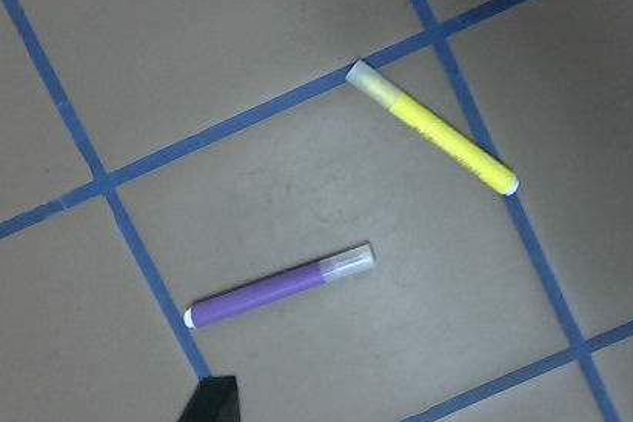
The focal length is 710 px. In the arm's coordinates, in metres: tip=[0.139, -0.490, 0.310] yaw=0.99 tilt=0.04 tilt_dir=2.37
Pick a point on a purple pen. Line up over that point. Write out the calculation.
Purple pen: pixel (330, 268)
Where the gripper would land: (417, 184)
Offset right in the image ≈ -0.060 m
Offset up in the image ≈ -0.055 m
Image right, in the arm's axes = (cos(yaw), sin(yaw)) = (cos(0.99), sin(0.99)) = (0.549, 0.836)
Image up, in the arm's axes = (-sin(yaw), cos(yaw)) = (-0.836, 0.549)
Move = offset right · image right + offset up · image up = -0.060 · (0.549, 0.836) + (-0.055) · (-0.836, 0.549) = (0.013, -0.080) m
Goal = tip + move = (0.139, -0.490) + (0.013, -0.080) = (0.152, -0.570) m
Length of the move = √(0.013² + (-0.080)²) = 0.081 m
Lined up already (within 0.02 m)? 0.081 ≥ 0.02, so no
